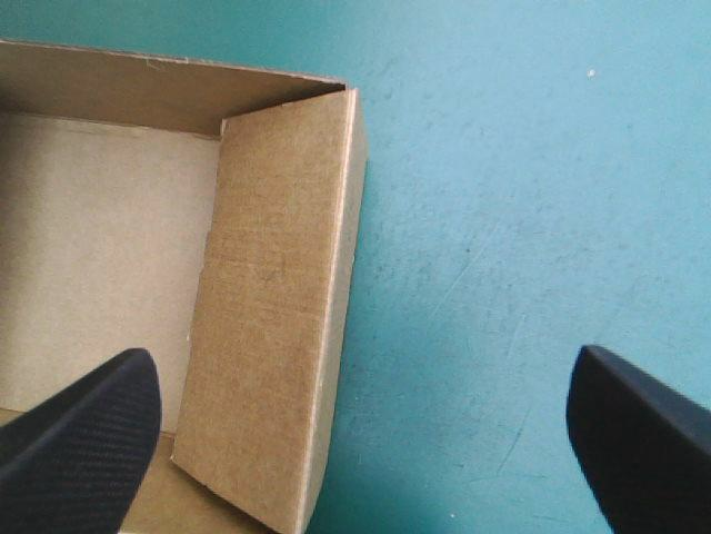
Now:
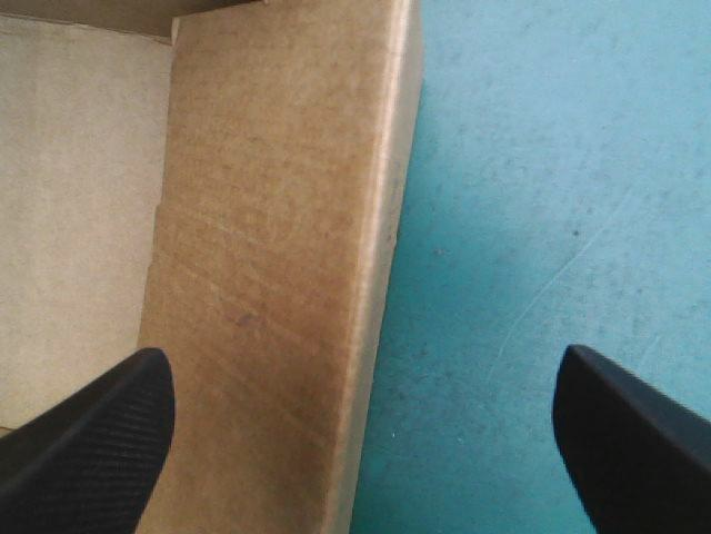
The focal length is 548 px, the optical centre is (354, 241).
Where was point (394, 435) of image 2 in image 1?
[357, 397]
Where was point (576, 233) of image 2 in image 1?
[467, 250]
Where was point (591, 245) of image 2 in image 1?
[478, 257]
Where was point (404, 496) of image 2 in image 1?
[365, 443]
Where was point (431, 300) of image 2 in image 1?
[378, 299]
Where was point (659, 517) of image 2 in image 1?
on the gripper
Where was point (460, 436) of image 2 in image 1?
[402, 394]
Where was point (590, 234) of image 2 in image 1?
[477, 250]
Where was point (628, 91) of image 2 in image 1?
[492, 162]
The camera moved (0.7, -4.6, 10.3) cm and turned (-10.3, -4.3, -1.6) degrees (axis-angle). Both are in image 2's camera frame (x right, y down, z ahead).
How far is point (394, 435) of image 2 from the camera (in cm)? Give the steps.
Same point in image 1: (357, 397)
Lens distortion: small
Without the rotation = (357, 397) rotated by (10.3, 4.3, 1.6) degrees = (395, 295)
Parallax in y = 295 - 435 = -140 px
Pixels from centre = 295 - 241 = 54 px
Depth = (focal length * move down - pixels from centre * move ahead) / parallax = (548 * (-4.6) - 54 * 10.3) / (-140) = (-2520.8 - 556.2) / (-140) = -3077 / (-140) = 22.0 cm
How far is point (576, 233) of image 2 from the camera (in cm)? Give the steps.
Same point in image 1: (467, 250)
Lens distortion: small
Without the rotation = (467, 250) rotated by (10.3, 4.3, 1.6) degrees = (514, 154)
Parallax in y = 154 - 233 = -79 px
Pixels from centre = 154 - 241 = -87 px
Depth = (focal length * move down - pixels from centre * move ahead) / parallax = (548 * (-4.6) - (-87) * 10.3) / (-79) = (-2520.8 - (-896.1)) / (-79) = -1624.7 / (-79) = 20.6 cm
